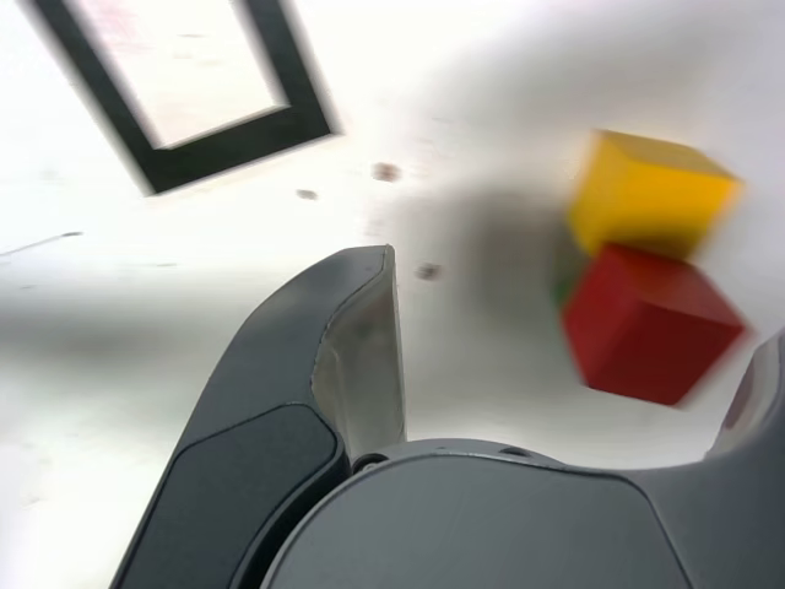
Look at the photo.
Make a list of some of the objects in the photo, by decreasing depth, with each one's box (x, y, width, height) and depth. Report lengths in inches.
- black rectangular frame: [31, 0, 303, 194]; 8.0 in
- yellow cube: [569, 131, 171, 128]; 6.7 in
- red cube: [562, 244, 183, 161]; 6.1 in

